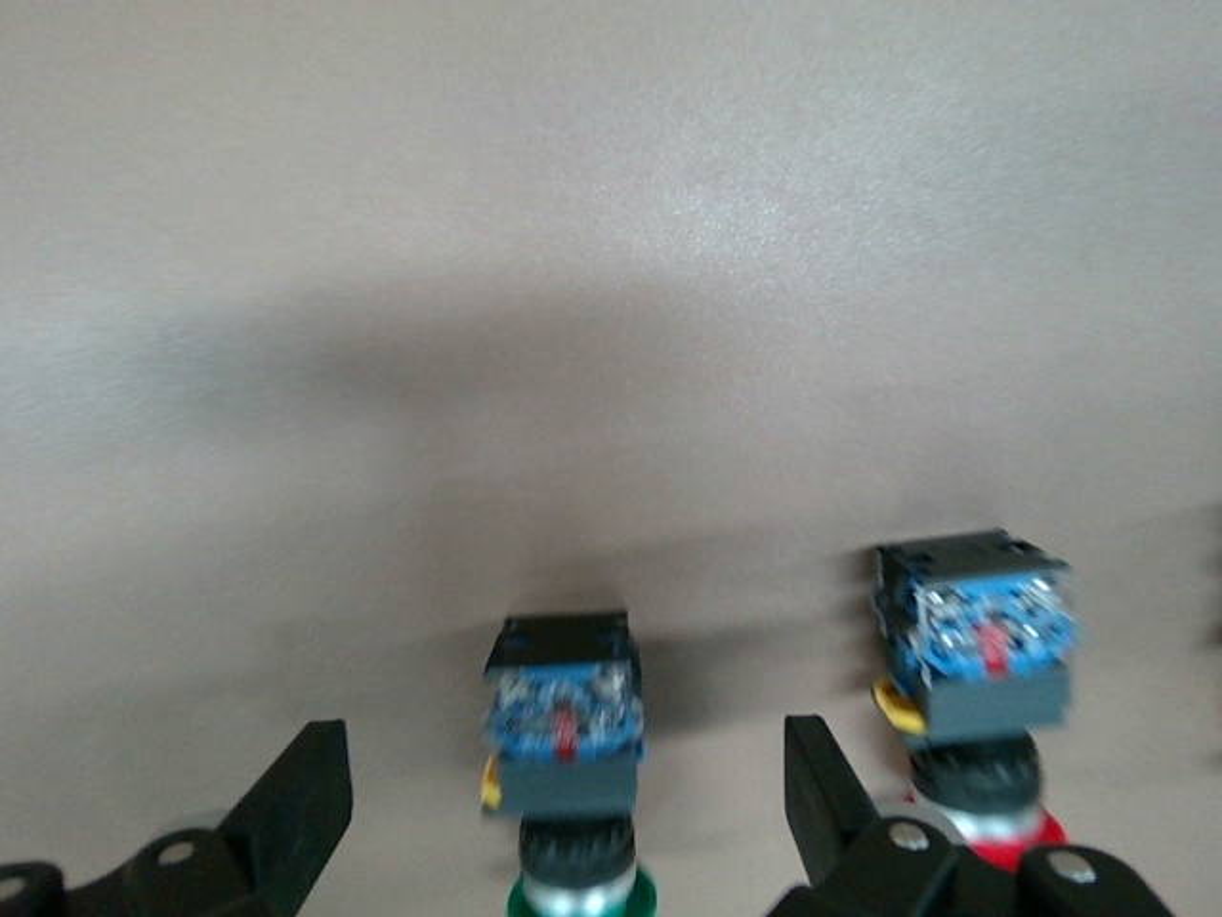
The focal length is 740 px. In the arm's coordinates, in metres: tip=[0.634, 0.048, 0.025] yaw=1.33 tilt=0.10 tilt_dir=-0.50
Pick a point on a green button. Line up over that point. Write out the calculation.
Green button: at (568, 763)
Where the gripper would land: (566, 730)
Offset right in the image: about 0.001 m
Offset up in the image: about -0.007 m
Image right, in the arm's axes = (cos(yaw), sin(yaw)) = (cos(1.33), sin(1.33)) = (0.238, 0.971)
Image up, in the arm's axes = (-sin(yaw), cos(yaw)) = (-0.971, 0.238)
Move = offset right * image right + offset up * image up = 0.001 * (0.238, 0.971) + (-0.007) * (-0.971, 0.238) = (0.007, -0.001) m
New position = tip + move = (0.634, 0.048) + (0.007, -0.001) = (0.641, 0.047) m
Distance to move = sqrt(0.007^2 + (-0.001)^2) = 0.007 m
Lined up to begin with (within 0.02 m)? 0.007 < 0.02, so yes
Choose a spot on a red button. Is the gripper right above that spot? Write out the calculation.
Red button: at (1003, 841)
Where the gripper would land: (566, 730)
Offset right in the image: about 0.100 m
Offset up in the image: about -0.028 m
Image right, in the arm's axes = (cos(yaw), sin(yaw)) = (cos(1.33), sin(1.33)) = (0.238, 0.971)
Image up, in the arm's axes = (-sin(yaw), cos(yaw)) = (-0.971, 0.238)
Move = offset right * image right + offset up * image up = 0.100 * (0.238, 0.971) + (-0.028) * (-0.971, 0.238) = (0.051, 0.090) m
New position = tip + move = (0.634, 0.048) + (0.051, 0.090) = (0.685, 0.138) m
Distance to move = sqrt(0.051^2 + 0.090^2) = 0.103 m
Lined up (within 0.02 m)? 0.103 >= 0.02, so no
